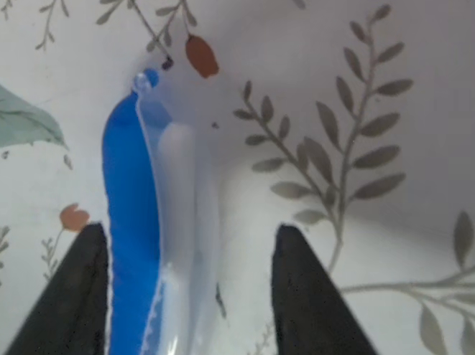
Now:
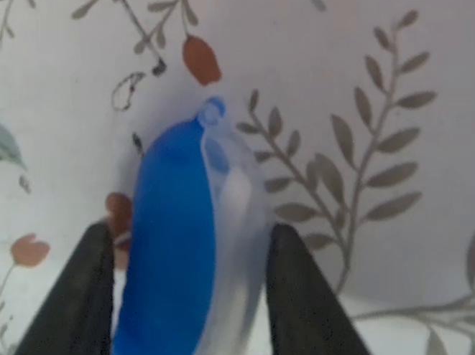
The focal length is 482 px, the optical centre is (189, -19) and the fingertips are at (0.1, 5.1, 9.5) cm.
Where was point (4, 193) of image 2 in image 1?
[53, 169]
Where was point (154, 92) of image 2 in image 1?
[164, 85]
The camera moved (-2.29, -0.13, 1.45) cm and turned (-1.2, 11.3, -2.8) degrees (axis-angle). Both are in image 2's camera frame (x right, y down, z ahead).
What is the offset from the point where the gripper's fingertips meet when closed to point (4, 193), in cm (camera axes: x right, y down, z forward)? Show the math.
In image 1: (53, 169)
Lens distortion: small
Corrected for the turn = (53, 169) rotated by (1.2, -11.3, 2.8) degrees = (-65, 163)
Disparity in x = -65 - 4 = -69 px
Pixels from centre = -65 - 189 = -254 px
Depth = (focal length * move right - pixels from centre * move ahead) / disparity = (482 * (-2.29) - (-254) * 1.45) / (-69) = (-1103.78 - (-368.3)) / (-69) = -735.48 / (-69) = 10.7 cm
Right of the camera ≈ -4.1 cm
Down from the camera ≈ 4.4 cm
Offset = (right, down, depth) - fingertips = (-4.1, 4.4, 10.7) - (0.1, 5.1, 9.5) = (-4.2, -0.7, 1.2) cm
Between the fingers? maybe
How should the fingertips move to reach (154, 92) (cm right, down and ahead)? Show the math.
In image 1: (164, 85)
Lens distortion: small
Corrected for the turn = (164, 85) rotated by (1.2, -11.3, 2.8) degrees = (62, 74)
Disparity in x = 62 - 154 = -92 px
Pixels from centre = 62 - 189 = -127 px
Depth = (focal length * move right - pixels from centre * move ahead) / disparity = (482 * (-2.29) - (-127) * 1.45) / (-92) = (-1103.78 - (-184.15)) / (-92) = -919.63 / (-92) = 10.0 cm
Right of the camera ≈ -0.7 cm
Down from the camera ≈ 2.1 cm
Offset = (right, down, depth) - fingertips = (-0.7, 2.1, 10.0) - (0.1, 5.1, 9.5) = (-0.8, -3.0, 0.5) cm
Between the fingers? no
